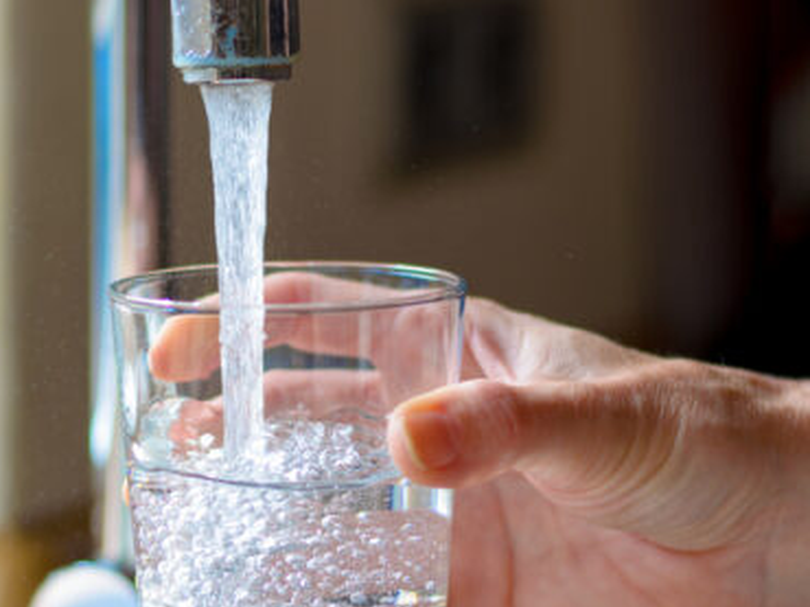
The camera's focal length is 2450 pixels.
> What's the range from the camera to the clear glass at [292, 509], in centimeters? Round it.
Depth: 54 centimeters.
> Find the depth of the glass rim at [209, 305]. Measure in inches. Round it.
That's 21 inches.
